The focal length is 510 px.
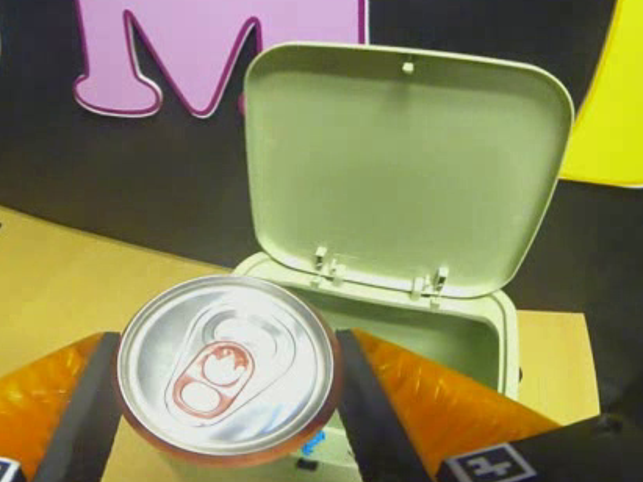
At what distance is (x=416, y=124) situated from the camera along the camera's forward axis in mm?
274

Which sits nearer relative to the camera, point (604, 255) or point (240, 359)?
point (240, 359)

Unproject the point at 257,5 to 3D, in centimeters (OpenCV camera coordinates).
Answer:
(-5.2, -23.5, 39.9)

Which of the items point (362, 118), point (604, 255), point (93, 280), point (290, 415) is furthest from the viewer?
point (93, 280)

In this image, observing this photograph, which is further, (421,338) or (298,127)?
(421,338)

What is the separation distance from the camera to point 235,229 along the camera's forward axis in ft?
2.19

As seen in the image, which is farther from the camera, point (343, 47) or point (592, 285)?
point (592, 285)

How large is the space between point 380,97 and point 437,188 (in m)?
0.07

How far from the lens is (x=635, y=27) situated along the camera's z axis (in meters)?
0.34

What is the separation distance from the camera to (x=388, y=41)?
0.41 m

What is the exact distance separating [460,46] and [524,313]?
47.9 centimetres

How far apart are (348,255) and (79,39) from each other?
38.9cm

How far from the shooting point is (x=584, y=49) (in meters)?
0.37

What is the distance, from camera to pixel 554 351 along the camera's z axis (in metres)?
0.64

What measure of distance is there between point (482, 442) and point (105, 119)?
1.886 ft

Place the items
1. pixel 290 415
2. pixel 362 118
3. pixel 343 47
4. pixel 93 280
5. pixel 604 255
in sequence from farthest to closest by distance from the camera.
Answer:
pixel 93 280 > pixel 604 255 > pixel 362 118 > pixel 343 47 > pixel 290 415

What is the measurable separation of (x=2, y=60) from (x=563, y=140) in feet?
2.02

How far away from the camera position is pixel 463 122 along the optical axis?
0.27 metres

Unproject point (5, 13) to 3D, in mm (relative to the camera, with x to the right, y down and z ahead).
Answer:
(-363, -288, 442)

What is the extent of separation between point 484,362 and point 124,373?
0.28 m

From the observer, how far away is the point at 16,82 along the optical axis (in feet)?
1.72

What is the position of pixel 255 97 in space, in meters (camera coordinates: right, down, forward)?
(-0.038, -0.096, 0.288)

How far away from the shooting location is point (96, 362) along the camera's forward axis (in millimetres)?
126
